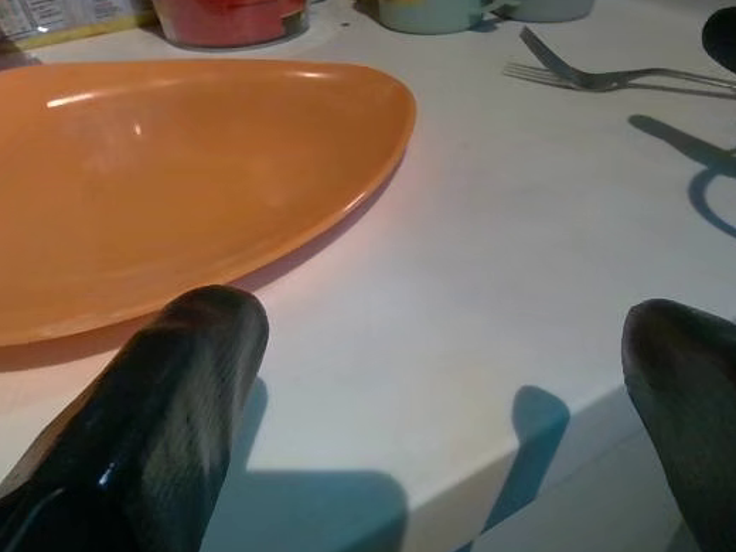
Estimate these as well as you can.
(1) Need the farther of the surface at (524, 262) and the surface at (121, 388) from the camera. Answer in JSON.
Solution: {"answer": "surface at (524, 262)"}
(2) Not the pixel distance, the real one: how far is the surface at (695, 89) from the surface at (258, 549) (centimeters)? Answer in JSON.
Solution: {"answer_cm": 31.8}
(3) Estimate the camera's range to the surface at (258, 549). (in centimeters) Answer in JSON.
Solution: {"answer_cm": 12.2}
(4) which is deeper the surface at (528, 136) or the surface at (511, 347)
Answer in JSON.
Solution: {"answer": "surface at (528, 136)"}
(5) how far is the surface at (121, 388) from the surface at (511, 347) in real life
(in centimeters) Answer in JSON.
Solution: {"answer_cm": 11.8}
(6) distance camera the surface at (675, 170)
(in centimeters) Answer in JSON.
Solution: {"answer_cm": 23.8}
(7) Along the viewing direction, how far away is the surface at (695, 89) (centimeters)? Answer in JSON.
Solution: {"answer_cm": 30.5}
